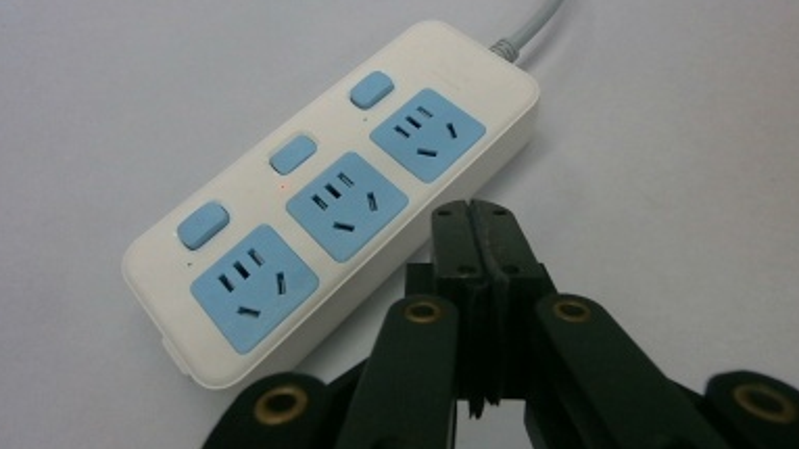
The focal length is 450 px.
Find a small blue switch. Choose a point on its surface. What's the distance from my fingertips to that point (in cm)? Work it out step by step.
Where the fingertips would meet: pixel (470, 237), depth ≈ 11.4 cm
Small blue switch: pixel (205, 222), depth ≈ 16.4 cm
Forward = object depth − fingertip depth = 16.4 − 11.4 = 5.0 cm
Right of the fingertips ≈ -9.2 cm
Down from the fingertips ≈ -0.2 cm
Straight-line distance = √(forward² + right² + down²) = √(5.0² + (-9.2)² + (-0.2)²) = 10.5 cm
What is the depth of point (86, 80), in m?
0.25
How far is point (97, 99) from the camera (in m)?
0.24
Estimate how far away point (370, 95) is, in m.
0.19
